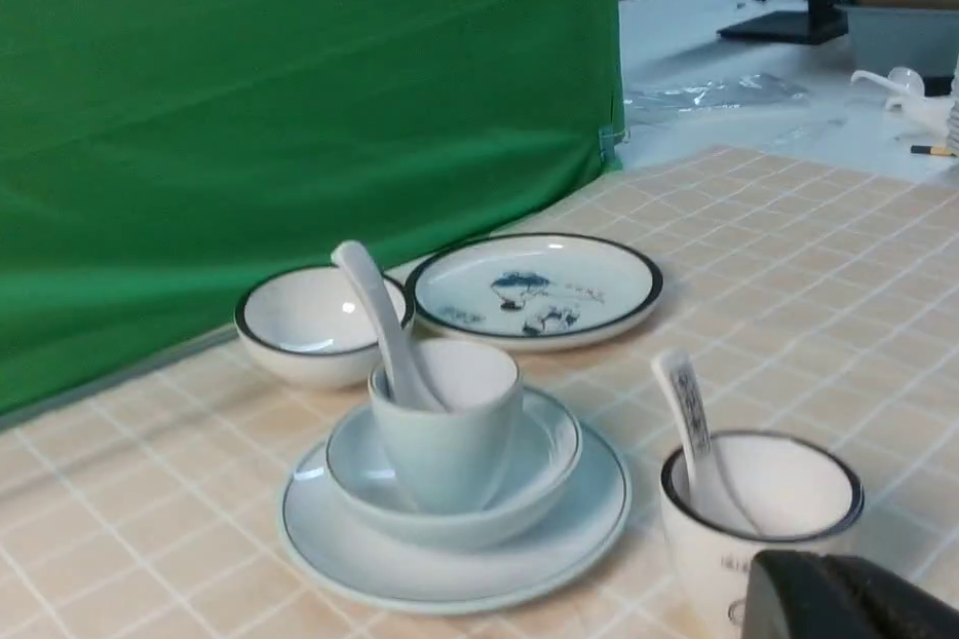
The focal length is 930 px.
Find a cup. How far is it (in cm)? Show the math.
Location: (446, 446)
Edge pixels: (376, 426), (516, 426)
Apparent span = 516 - 376 = 140 px
True span: about 6.6 cm
Distance = focal length * true span / apparent span = 930 * 6.6 / 140 = 43.8 cm
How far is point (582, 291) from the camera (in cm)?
70.1
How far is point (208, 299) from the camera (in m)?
0.68
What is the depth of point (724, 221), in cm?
81.7
